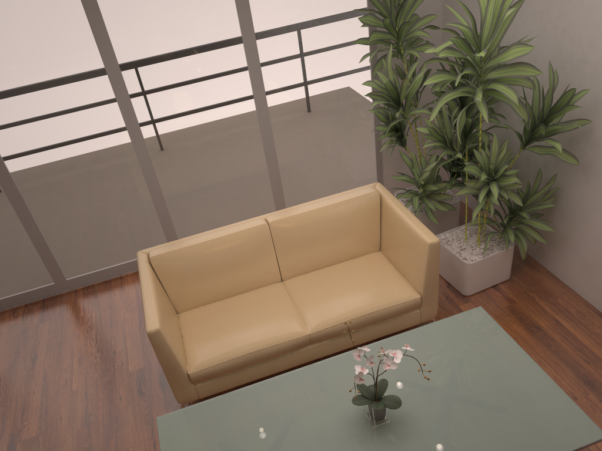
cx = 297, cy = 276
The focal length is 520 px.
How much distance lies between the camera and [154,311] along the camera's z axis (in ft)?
9.62

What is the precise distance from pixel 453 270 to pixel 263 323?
1.52 metres

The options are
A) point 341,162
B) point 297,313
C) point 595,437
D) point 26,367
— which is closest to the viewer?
point 595,437

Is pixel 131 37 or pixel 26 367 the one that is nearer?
pixel 131 37

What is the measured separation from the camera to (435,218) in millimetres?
4083

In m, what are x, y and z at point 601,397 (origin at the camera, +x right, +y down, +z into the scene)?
(1.76, 0.71, 3.00)

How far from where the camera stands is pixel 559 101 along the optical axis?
9.55 ft

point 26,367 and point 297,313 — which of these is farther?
point 26,367

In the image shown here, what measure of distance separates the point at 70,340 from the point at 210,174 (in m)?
1.75

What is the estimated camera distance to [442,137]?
322cm

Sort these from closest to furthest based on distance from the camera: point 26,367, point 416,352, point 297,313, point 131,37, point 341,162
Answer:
point 416,352 → point 297,313 → point 131,37 → point 26,367 → point 341,162

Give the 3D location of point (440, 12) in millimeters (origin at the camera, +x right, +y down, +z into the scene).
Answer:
(1167, -2155, 4233)

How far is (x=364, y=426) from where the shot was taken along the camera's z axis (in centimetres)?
242

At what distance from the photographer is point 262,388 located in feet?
8.80

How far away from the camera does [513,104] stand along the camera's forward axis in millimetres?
2886

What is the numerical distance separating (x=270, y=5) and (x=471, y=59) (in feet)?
5.59

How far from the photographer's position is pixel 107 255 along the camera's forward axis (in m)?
4.52

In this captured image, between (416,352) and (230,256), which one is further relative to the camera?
(230,256)

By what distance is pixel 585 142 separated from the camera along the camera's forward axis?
3.20 meters

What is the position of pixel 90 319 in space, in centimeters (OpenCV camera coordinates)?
(-169, 36, 424)

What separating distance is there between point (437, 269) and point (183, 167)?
7.45 ft

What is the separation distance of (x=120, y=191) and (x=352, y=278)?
2.08 metres

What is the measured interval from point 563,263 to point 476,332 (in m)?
1.41
